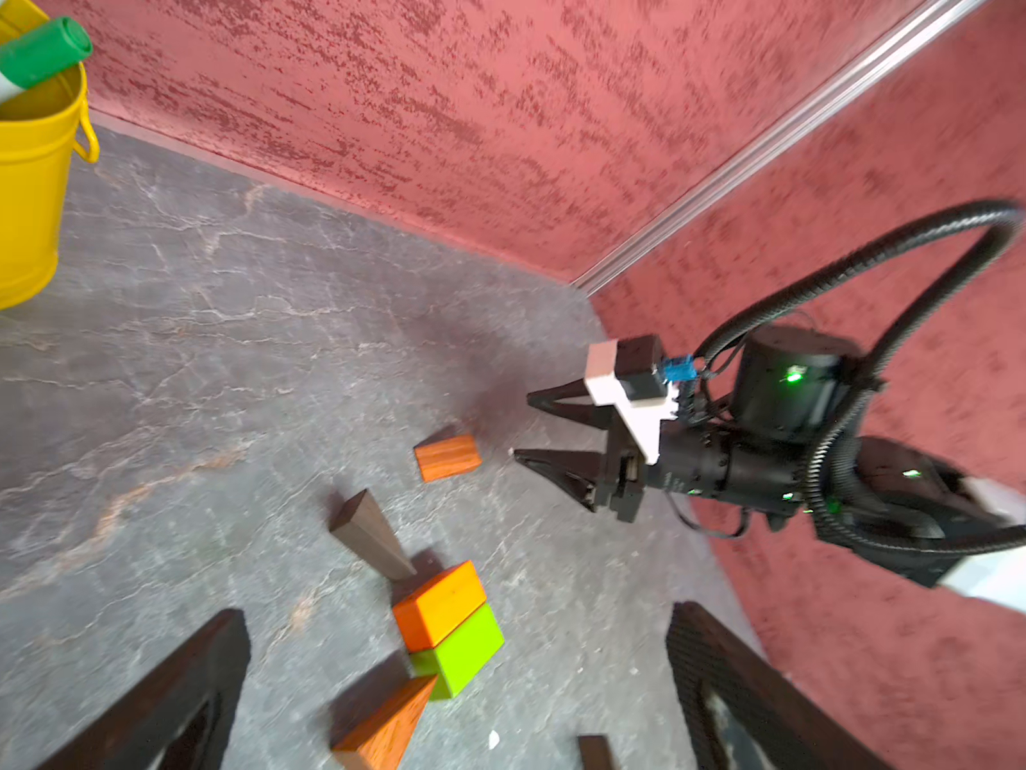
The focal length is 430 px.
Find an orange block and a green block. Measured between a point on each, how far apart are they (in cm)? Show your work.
Orange block: pixel (431, 613), depth ≈ 28.8 cm
Green block: pixel (465, 650), depth ≈ 29.2 cm
Difference across the image ≈ 3.4 cm
Depth difference = 29.2 - 28.8 = 0.4 cm
Distance = sqrt(difference across the image^2 + depth difference^2) = sqrt(3.4^2 + 0.4^2) = 3.4 cm
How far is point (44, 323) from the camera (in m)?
0.24
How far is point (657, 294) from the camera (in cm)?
85.3
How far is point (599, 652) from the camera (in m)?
0.43
